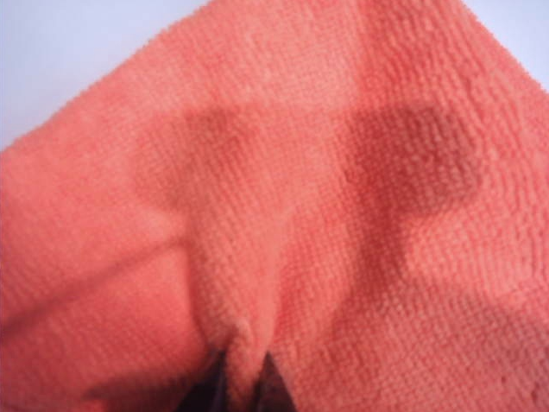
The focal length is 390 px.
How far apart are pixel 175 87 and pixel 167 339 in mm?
66

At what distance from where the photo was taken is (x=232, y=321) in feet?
0.319

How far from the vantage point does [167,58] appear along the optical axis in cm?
10.8

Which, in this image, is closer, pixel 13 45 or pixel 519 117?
pixel 519 117

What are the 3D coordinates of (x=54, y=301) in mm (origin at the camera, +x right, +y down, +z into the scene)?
(-57, 25, 103)

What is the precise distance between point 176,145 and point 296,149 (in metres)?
0.032

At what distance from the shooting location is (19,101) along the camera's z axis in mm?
120

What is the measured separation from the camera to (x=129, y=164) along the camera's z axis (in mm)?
107

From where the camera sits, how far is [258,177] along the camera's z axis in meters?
0.102

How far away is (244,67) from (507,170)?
0.072m

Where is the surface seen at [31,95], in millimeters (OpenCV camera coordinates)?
(-74, -34, 120)

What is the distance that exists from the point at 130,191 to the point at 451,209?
0.085m

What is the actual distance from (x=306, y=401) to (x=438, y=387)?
0.034m

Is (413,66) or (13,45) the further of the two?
(13,45)

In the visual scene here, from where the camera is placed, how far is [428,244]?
0.330ft

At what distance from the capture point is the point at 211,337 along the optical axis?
9.8 cm

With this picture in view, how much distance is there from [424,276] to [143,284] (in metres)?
0.073

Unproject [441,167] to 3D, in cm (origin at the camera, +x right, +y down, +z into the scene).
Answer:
(4.2, -1.0, 9.9)

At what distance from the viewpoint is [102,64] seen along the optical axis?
0.396 ft

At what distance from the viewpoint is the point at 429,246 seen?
100 millimetres
